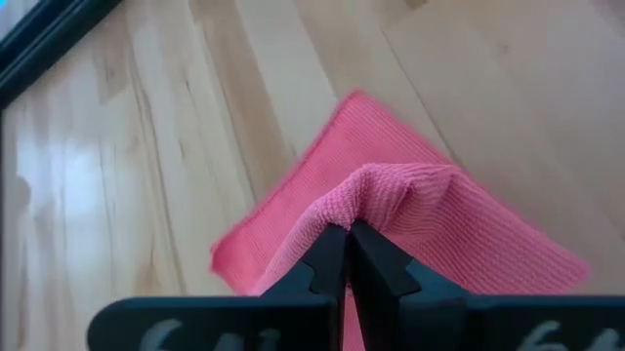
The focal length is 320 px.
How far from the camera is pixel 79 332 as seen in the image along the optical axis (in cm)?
26.5

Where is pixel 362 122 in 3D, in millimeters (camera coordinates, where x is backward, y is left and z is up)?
(-190, -28, 34)

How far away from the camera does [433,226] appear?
14.0cm

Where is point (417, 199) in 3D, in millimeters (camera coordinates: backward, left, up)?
(-119, -38, -8)

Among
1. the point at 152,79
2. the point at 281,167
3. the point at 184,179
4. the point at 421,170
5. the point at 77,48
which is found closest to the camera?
the point at 421,170

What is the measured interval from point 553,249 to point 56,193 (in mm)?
411

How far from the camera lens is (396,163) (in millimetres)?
175

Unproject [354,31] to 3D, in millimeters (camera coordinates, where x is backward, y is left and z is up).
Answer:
(-205, -26, 96)

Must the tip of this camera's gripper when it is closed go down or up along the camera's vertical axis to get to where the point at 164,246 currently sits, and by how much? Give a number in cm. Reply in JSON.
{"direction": "down", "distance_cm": 3.3}

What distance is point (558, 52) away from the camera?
0.15 m

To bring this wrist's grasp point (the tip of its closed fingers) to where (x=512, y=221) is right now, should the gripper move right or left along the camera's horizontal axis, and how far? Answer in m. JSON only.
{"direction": "right", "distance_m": 0.074}

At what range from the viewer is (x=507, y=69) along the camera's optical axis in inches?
6.36

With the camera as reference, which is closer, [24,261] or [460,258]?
[460,258]

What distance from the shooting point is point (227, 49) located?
0.25 metres

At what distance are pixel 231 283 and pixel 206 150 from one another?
0.10m

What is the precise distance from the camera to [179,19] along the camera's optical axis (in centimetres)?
28.6

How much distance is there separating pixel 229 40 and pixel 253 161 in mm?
107

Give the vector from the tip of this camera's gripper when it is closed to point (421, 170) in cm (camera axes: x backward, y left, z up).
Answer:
(-1.1, -3.0, 2.2)

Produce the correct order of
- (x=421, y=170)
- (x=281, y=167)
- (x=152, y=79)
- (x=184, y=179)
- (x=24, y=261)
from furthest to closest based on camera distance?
(x=24, y=261)
(x=152, y=79)
(x=184, y=179)
(x=281, y=167)
(x=421, y=170)

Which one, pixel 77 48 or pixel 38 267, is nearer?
pixel 38 267

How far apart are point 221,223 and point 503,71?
195 millimetres

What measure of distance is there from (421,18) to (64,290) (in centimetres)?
36.4

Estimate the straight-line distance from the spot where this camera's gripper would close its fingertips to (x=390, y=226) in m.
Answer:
0.02

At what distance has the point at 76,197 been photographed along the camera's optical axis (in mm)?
303

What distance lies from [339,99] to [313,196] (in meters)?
0.06

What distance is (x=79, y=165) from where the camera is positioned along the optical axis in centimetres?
31.1

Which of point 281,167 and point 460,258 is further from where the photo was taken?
point 281,167
